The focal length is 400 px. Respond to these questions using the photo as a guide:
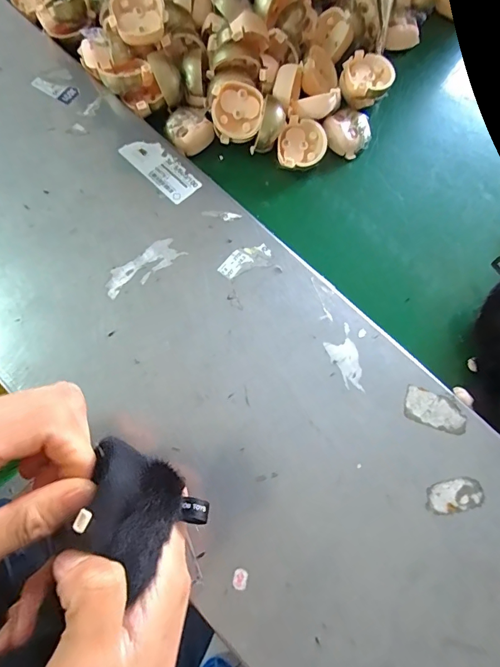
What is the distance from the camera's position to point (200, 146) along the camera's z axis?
39.6 centimetres

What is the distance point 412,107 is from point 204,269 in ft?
1.007

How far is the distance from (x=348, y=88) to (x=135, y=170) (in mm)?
225

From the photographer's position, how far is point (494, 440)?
0.306 m

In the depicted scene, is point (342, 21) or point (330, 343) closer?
point (330, 343)

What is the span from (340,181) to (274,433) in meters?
0.258

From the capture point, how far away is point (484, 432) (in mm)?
307

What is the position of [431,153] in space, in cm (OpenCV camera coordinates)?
(18.8, -18.7, 41.6)

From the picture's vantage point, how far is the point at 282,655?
0.258m

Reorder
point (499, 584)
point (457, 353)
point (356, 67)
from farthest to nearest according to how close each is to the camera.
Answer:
1. point (356, 67)
2. point (457, 353)
3. point (499, 584)

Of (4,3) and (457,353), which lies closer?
(457,353)

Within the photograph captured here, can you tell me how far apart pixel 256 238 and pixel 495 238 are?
23.4 centimetres

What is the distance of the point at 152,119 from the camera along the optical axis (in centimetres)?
39.8

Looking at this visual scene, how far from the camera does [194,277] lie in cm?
33.3

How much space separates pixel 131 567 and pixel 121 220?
0.269 meters

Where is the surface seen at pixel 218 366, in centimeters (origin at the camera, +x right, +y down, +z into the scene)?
(-2.4, 2.6, 31.0)

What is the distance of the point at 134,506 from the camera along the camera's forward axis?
0.608 feet

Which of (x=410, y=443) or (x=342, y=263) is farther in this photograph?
(x=342, y=263)

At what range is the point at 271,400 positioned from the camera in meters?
0.305

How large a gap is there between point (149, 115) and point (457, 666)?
1.661 feet

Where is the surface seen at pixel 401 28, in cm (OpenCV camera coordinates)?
(16.3, -32.8, 43.1)

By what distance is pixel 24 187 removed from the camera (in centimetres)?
34.6

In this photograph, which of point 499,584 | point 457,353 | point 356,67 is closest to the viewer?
point 499,584
